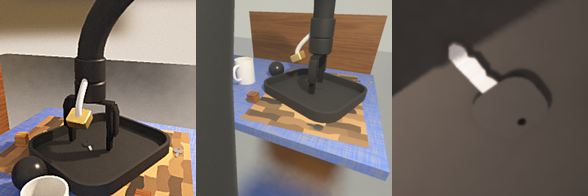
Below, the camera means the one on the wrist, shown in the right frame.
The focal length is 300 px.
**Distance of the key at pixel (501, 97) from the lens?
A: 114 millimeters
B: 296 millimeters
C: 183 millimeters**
A

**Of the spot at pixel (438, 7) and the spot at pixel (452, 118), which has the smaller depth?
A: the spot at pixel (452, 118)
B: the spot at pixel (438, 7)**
B

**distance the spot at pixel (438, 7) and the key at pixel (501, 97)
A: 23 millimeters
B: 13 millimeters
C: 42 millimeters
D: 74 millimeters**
C

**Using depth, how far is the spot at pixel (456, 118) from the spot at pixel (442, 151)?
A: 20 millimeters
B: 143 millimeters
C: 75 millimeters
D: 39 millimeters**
A

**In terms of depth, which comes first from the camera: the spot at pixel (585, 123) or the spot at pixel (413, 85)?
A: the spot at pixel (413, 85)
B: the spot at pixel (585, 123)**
A

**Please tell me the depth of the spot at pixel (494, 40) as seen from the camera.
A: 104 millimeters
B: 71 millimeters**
A

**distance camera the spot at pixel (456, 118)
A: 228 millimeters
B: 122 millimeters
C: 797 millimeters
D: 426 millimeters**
B

